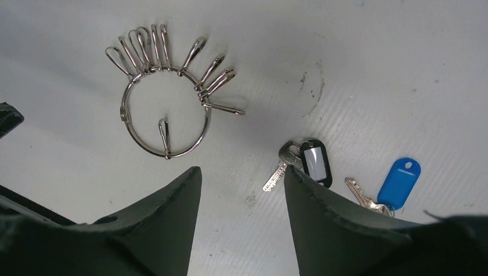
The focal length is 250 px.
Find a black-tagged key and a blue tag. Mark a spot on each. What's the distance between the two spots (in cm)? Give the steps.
Black-tagged key: pixel (314, 158), depth: about 21.0 cm
Blue tag: pixel (404, 173), depth: about 20.4 cm
Gap in the image plane: about 7.4 cm
Depth gap = 21.0 - 20.4 = 0.6 cm
Straight-line distance = sqrt(gap in the image plane^2 + depth gap^2) = sqrt(7.4^2 + 0.6^2) = 7.4 cm
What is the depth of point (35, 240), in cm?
3.6
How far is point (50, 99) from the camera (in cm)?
24.2
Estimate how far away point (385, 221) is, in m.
0.07
